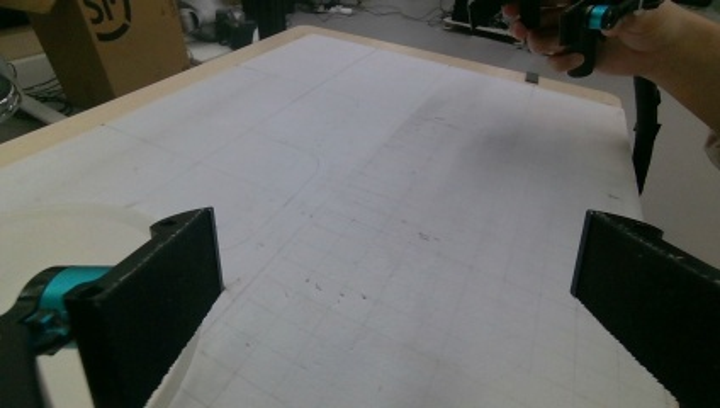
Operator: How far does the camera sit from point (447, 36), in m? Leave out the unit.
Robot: 3.114
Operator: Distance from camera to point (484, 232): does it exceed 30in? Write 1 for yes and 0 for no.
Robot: 0
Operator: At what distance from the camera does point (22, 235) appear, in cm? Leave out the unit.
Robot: 24.0
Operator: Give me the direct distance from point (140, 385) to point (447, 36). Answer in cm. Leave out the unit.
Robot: 346.8
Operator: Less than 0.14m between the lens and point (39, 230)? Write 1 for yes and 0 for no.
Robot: 0
